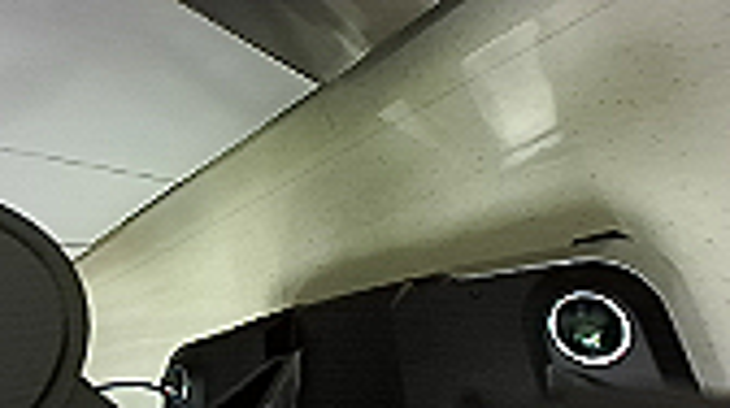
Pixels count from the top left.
**Question:** Calculate the distance from pixel column 97, row 158 to pixel column 189, row 388. (in mm)
**Answer:** 540 mm.

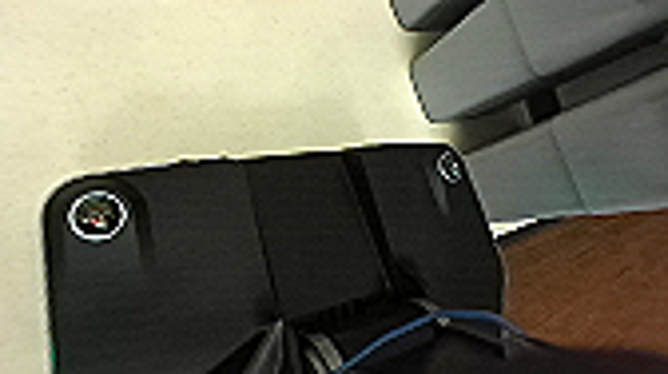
**Question:** Calculate the distance from pixel column 212, row 133 to pixel column 216, row 121. (in mm)
**Answer:** 30 mm.

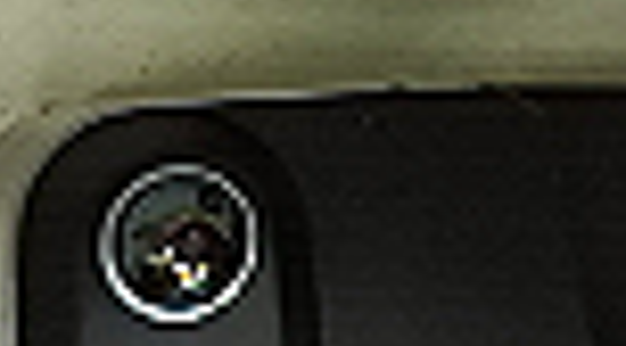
**Question:** Calculate the distance from pixel column 70, row 300 to pixel column 317, row 4. (in mm)
**Answer:** 410 mm.

